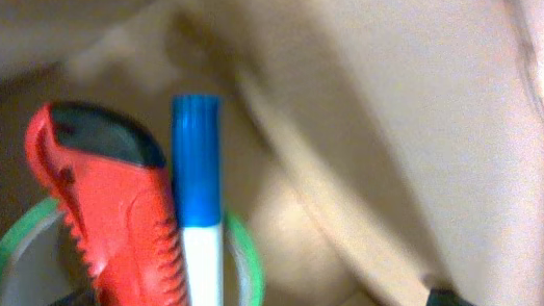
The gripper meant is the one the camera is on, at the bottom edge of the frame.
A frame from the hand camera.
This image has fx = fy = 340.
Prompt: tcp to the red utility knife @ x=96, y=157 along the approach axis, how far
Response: 8 mm.

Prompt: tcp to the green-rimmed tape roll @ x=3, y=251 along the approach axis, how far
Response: 10 mm.

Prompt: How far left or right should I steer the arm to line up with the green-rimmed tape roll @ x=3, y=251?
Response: 79 mm left.

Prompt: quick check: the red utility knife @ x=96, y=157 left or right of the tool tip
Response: Left.

